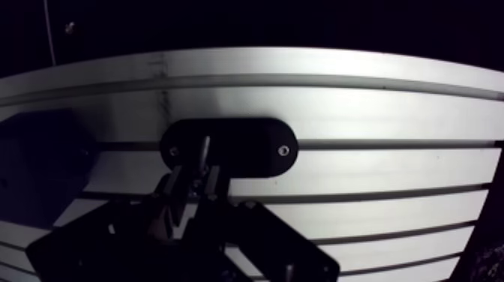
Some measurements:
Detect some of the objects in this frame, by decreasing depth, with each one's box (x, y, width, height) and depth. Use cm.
black oval plate: [160, 118, 138, 60], 20.9 cm
dark blue box: [0, 109, 98, 120], 17.8 cm

